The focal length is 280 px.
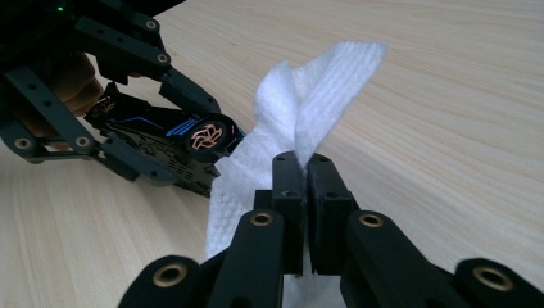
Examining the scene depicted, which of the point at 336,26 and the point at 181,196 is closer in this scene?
the point at 181,196

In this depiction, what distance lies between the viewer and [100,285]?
168mm

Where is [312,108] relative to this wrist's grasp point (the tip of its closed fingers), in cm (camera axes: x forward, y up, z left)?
(-1.2, 2.3, -0.6)

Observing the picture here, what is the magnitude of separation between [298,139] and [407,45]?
219 millimetres

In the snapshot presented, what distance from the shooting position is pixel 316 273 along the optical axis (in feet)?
0.271

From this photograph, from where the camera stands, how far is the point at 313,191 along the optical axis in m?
0.079

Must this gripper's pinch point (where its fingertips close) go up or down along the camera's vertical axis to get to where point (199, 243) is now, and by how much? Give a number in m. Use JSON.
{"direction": "down", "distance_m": 0.049}

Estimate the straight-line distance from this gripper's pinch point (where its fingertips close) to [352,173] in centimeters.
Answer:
8.2

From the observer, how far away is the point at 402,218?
0.156m

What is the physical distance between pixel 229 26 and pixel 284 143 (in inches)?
12.59

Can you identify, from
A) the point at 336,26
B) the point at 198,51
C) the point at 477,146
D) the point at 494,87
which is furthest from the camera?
the point at 198,51

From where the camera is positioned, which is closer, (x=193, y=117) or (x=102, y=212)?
(x=193, y=117)

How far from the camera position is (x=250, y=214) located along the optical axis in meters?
0.069

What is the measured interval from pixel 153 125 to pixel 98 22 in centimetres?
6.2

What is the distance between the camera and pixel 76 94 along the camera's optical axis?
0.592 feet

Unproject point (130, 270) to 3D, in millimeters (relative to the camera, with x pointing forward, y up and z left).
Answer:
(171, -72, 87)

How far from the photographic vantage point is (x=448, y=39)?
0.826 feet

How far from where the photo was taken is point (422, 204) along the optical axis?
15.8cm

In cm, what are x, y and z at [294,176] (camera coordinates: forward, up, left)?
(8.4, -0.7, -0.7)

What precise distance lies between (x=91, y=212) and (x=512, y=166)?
0.282 m

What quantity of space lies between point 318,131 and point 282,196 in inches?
1.38

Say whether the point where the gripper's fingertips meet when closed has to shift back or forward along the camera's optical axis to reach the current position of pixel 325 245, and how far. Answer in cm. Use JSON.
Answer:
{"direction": "back", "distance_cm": 4.0}

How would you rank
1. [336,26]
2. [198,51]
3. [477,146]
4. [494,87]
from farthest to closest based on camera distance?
1. [198,51]
2. [336,26]
3. [494,87]
4. [477,146]

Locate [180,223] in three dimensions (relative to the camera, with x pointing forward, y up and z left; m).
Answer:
(0.185, -0.047, 0.061)

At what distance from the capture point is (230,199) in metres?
0.104

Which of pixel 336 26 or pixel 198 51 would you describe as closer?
pixel 336 26
